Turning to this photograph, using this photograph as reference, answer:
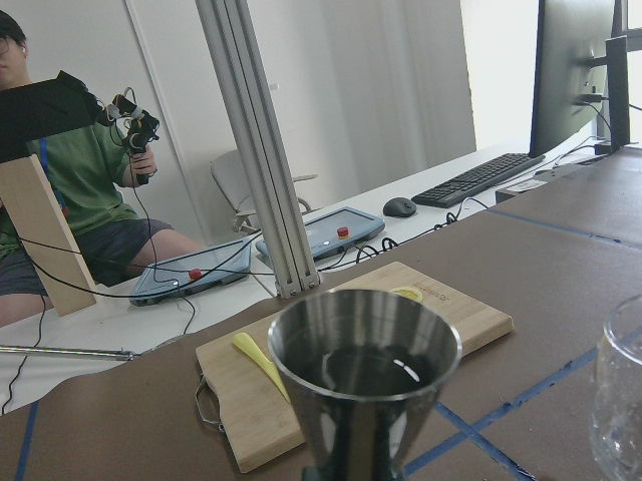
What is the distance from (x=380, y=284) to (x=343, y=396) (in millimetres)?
547

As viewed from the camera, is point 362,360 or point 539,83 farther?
point 539,83

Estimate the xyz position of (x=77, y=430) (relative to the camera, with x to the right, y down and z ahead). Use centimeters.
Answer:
(-28.7, 22.1, 54.8)

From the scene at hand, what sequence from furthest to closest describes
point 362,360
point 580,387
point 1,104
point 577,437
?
point 1,104 → point 580,387 → point 577,437 → point 362,360

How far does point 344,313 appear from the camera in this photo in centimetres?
17.8

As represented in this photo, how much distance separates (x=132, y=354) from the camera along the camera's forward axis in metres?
0.872

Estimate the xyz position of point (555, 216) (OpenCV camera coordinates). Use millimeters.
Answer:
(392, -44, 782)

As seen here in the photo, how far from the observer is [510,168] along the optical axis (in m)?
1.358

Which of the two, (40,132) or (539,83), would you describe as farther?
(40,132)

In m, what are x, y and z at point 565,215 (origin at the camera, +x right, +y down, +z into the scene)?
(0.407, -0.045, 0.778)

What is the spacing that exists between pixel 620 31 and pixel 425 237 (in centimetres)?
91.4

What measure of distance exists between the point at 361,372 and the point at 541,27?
96.4 cm

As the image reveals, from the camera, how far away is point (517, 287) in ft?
2.000

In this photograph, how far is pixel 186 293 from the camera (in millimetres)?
1104

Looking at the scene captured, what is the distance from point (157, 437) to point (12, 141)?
879 millimetres

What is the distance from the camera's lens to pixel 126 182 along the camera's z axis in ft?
5.292

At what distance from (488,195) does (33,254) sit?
3.787 feet

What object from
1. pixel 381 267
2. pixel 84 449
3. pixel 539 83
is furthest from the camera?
pixel 539 83

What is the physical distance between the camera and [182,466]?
455mm

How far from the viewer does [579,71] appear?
1.073 metres

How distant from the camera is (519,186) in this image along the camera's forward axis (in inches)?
42.37

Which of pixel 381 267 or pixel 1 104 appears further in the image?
pixel 1 104

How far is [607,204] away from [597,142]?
0.674 metres
